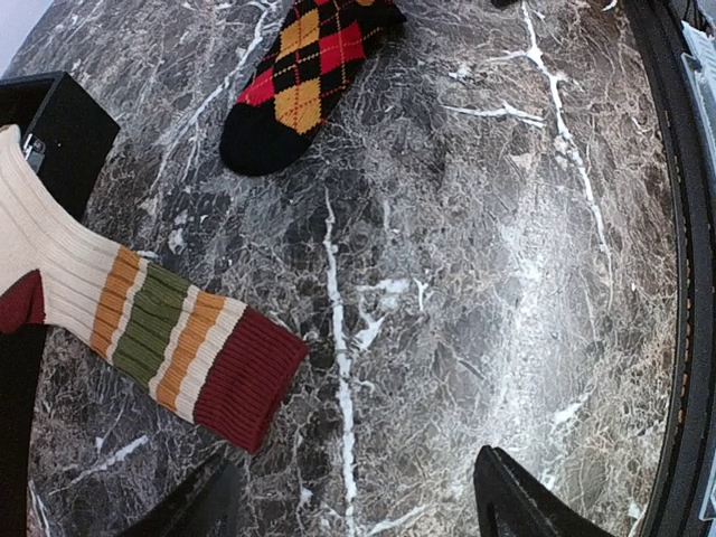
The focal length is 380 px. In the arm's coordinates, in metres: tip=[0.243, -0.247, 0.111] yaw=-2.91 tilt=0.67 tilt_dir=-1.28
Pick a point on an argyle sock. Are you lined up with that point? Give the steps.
Argyle sock: at (311, 64)
Going straight down, the gripper lands at: (367, 421)
Gap right in the picture ≈ -0.029 m
Gap up in the picture ≈ 0.221 m
Picture right, in the arm's axes = (cos(yaw), sin(yaw)) = (cos(-2.91), sin(-2.91)) = (-0.973, -0.230)
Picture up, in the arm's axes = (-sin(yaw), cos(yaw)) = (0.230, -0.973)
Move = gap right × picture right + gap up × picture up = -0.029 × (-0.973, -0.230) + 0.221 × (0.230, -0.973) = (0.079, -0.208) m
Goal = tip + move = (0.243, -0.247) + (0.079, -0.208) = (0.322, -0.455) m
Length of the move = √(0.079² + (-0.208)²) = 0.222 m
Lined up (within 0.02 m)? 0.222 ≥ 0.02, so no
